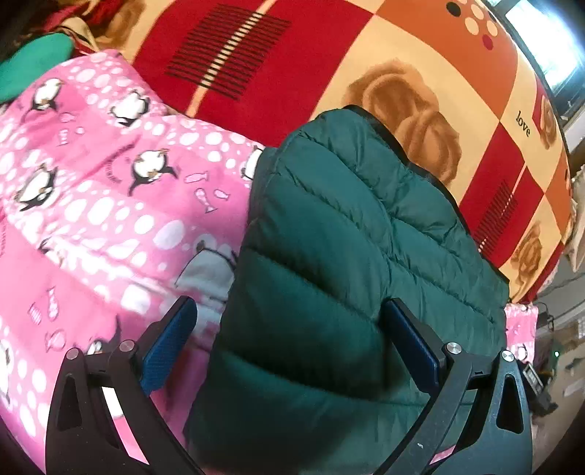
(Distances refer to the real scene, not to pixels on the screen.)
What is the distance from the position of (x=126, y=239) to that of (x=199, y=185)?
7.4cm

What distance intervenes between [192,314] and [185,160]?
0.436 feet

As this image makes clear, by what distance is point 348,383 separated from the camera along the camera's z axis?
81 millimetres

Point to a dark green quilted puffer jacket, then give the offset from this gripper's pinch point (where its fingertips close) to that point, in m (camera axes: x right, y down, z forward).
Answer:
[347,255], offset (0.026, -0.028, -0.031)

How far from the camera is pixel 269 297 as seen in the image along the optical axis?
0.08 metres

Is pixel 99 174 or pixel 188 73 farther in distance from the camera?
pixel 188 73

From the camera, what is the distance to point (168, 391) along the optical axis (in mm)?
88

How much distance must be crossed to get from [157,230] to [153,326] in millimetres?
73

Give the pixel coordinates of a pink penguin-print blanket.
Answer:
[91, 189]

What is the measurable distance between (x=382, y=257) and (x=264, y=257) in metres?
0.06

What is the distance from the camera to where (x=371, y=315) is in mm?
98

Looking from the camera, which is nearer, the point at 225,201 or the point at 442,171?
the point at 225,201

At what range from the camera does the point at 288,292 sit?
86 millimetres

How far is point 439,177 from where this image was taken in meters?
0.26

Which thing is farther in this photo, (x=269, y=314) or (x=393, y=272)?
(x=393, y=272)

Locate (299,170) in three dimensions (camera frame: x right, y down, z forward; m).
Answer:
(0.005, -0.037, 0.115)

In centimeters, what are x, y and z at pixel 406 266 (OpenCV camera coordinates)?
(7.0, 1.6, 12.2)

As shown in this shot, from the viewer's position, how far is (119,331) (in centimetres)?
9.5

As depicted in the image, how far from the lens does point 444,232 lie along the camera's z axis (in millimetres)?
150
